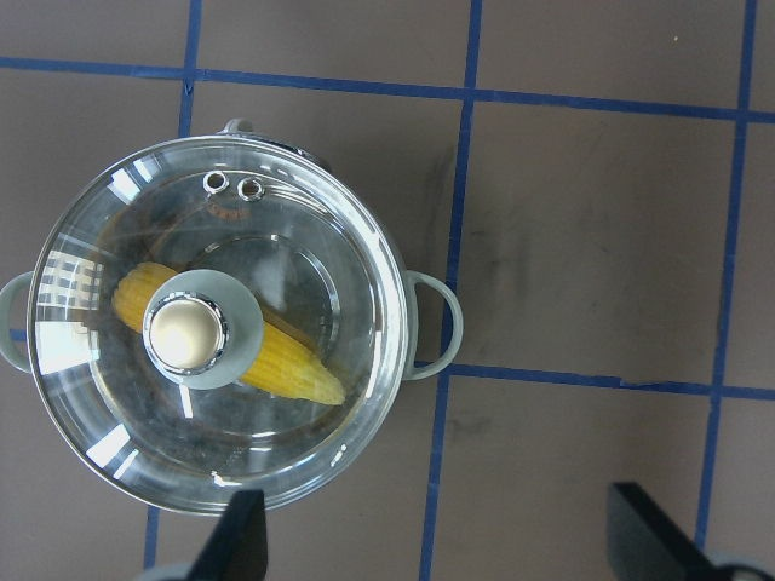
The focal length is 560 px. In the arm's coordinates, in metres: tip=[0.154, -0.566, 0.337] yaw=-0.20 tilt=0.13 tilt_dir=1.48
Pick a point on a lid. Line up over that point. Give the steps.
Lid: at (185, 337)
Spot straight below the gripper: (411, 371)
Offset right in the picture ≈ -0.120 m
Offset up in the picture ≈ 0.041 m
Picture right, in the arm's axes = (cos(yaw), sin(yaw)) = (cos(-0.20), sin(-0.20)) = (0.980, -0.199)
Picture up, in the arm's axes = (-sin(yaw), cos(yaw)) = (0.199, 0.980)
Move = offset right * picture right + offset up * picture up = -0.120 * (0.980, -0.199) + 0.041 * (0.199, 0.980) = (-0.109, 0.064) m
Target = tip + move = (0.154, -0.566) + (-0.109, 0.064) = (0.045, -0.502) m
Length of the move = sqrt((-0.109)^2 + 0.064^2) = 0.126 m
Lined up to begin with (within 0.02 m)? 0.126 >= 0.02, so no
